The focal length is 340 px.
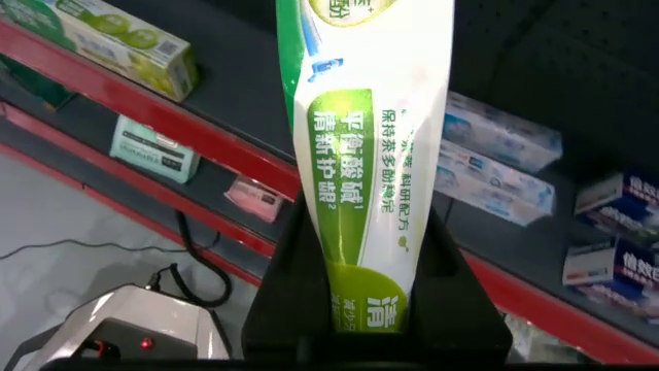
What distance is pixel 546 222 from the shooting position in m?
0.359

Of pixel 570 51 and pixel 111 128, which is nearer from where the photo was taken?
pixel 570 51

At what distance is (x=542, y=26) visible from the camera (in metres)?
0.418

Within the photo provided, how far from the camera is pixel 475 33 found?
18.01 inches

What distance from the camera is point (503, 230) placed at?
0.346m

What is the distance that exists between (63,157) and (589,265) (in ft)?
4.318

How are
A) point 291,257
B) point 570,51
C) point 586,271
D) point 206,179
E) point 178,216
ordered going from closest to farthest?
point 291,257 → point 586,271 → point 570,51 → point 206,179 → point 178,216

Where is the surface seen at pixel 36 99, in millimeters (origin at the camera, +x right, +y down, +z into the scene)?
(-646, -185, 755)

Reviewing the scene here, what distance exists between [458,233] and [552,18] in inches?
11.44

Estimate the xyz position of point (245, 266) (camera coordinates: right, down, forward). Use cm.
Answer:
(-25.9, 25.7, 106.0)

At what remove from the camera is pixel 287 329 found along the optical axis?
0.227ft

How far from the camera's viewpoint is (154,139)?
0.709 meters

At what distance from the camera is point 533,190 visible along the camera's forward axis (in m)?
0.323

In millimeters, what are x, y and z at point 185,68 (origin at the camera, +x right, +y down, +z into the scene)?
(-138, -111, 330)

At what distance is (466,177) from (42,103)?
2.902ft

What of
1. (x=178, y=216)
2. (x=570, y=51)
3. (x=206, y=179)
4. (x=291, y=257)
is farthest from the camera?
(x=178, y=216)

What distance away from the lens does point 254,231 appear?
2.372 feet

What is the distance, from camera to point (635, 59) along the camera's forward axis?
0.405 metres

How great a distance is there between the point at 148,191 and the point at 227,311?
22.69 inches

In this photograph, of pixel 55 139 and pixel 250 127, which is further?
pixel 55 139

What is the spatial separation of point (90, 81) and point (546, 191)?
0.479 metres

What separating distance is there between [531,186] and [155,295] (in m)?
0.942

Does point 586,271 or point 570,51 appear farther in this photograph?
point 570,51
